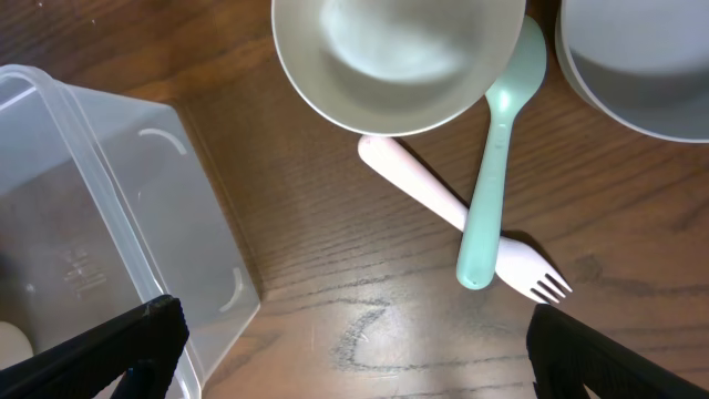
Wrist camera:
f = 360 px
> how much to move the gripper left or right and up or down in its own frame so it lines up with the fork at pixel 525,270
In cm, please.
Aligning the claw with the fork at pixel 525,270 in the tool frame takes 10.4cm to the right and 5.8cm down.
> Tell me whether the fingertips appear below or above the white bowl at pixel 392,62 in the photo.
The fingertips appear below the white bowl at pixel 392,62 in the photo.
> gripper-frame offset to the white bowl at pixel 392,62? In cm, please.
Shift 2.4cm to the right, 5.6cm up and 15.9cm forward.
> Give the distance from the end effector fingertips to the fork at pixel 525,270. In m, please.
About 0.160m.
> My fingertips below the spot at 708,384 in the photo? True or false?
False.
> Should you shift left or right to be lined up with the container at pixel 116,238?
Left for the container at pixel 116,238.
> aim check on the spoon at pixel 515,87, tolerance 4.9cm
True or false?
False
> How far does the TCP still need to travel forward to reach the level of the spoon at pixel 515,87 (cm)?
Roughly 13.5cm ahead of the tips.
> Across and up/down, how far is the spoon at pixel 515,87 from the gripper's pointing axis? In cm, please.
The in-plane displacement from the gripper axis to the spoon at pixel 515,87 amounts to 9.0cm to the right and 4.5cm up.
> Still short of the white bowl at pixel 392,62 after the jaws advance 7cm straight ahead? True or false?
True
